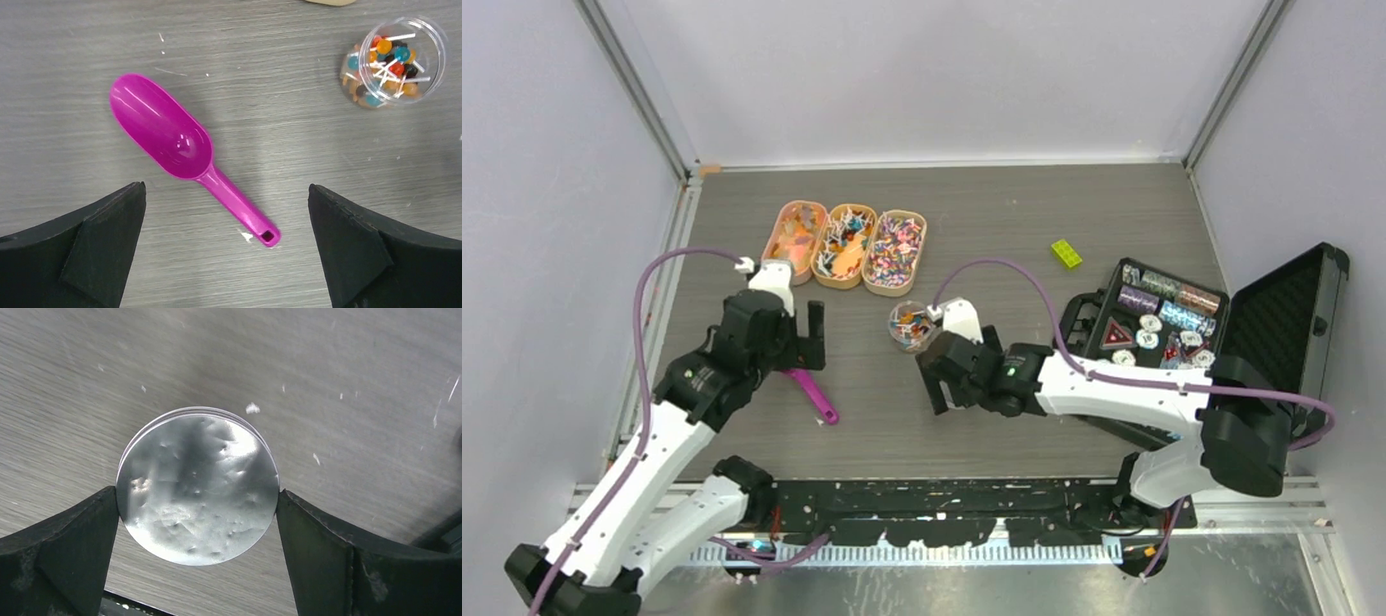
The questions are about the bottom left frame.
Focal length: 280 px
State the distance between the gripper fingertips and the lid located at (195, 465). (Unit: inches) Around 0.9 inches.
